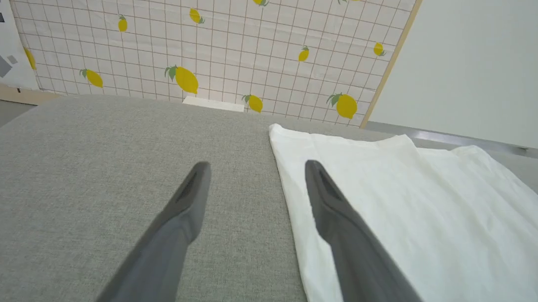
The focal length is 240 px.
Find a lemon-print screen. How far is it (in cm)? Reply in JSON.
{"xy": [209, 31], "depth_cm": 78.5}
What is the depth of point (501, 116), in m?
1.059
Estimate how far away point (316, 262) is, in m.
0.188
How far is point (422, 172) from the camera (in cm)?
31.5
